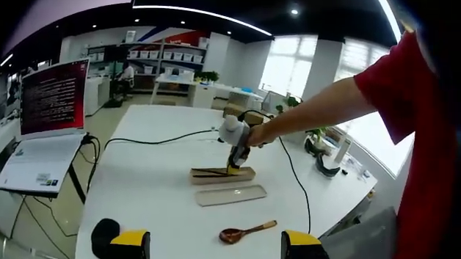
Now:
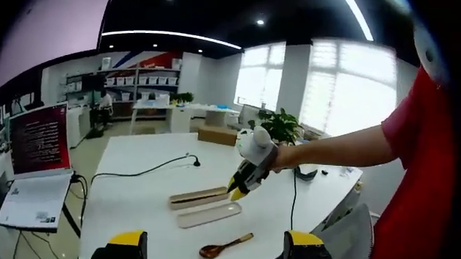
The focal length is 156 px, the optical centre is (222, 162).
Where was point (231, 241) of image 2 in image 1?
[254, 227]
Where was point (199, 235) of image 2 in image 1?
[219, 216]
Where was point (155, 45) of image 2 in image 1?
[183, 22]
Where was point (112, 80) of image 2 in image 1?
[136, 53]
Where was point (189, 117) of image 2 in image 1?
[212, 96]
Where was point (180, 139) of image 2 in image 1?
[204, 114]
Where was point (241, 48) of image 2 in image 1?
[272, 35]
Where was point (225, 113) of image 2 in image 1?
[249, 97]
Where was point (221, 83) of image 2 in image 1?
[247, 67]
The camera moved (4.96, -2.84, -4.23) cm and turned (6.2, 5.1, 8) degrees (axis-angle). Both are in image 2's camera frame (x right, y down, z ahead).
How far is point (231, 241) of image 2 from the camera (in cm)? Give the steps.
Match in image 1: (254, 227)
Lens distortion: too large to triangulate
Depth ≈ 41.8 cm
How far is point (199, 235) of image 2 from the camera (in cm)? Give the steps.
Match in image 1: (219, 216)
Lens distortion: too large to triangulate
Depth ≈ 42.2 cm
